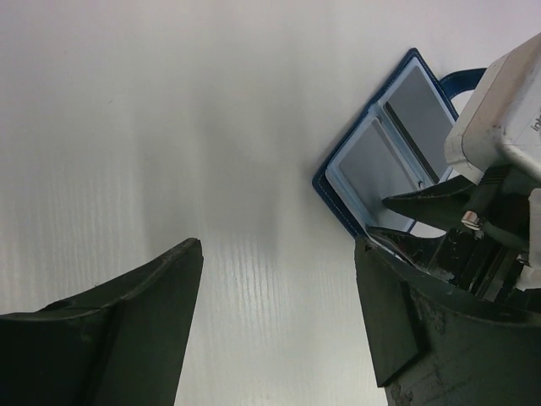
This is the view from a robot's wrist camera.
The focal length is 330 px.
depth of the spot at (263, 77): 21.2 centimetres
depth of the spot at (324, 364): 24.1 centimetres
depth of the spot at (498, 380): 5.6 centimetres
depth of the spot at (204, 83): 19.4 centimetres
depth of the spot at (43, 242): 16.0 centimetres
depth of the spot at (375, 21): 25.5 centimetres
